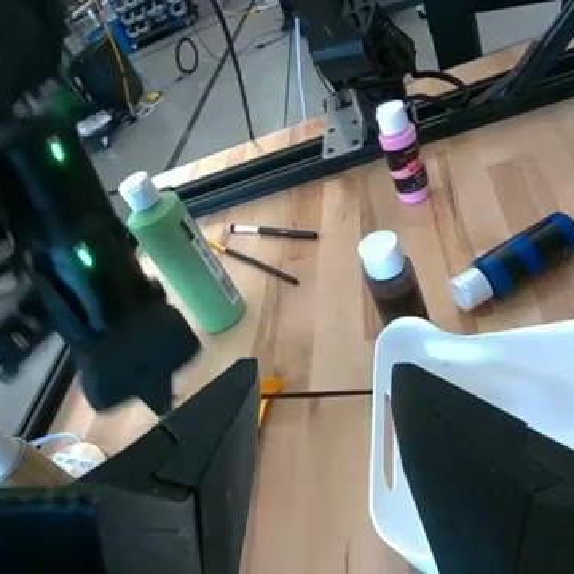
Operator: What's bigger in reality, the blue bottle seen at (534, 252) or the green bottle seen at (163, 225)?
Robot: green bottle
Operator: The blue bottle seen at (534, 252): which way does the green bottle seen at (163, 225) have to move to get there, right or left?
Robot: right
